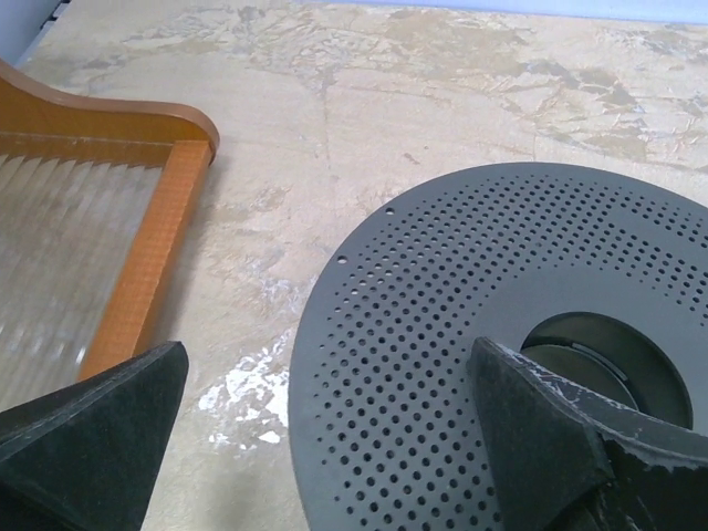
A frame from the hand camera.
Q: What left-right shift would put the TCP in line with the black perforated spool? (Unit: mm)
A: right by 68 millimetres
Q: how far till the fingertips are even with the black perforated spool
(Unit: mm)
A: roughly 45 millimetres
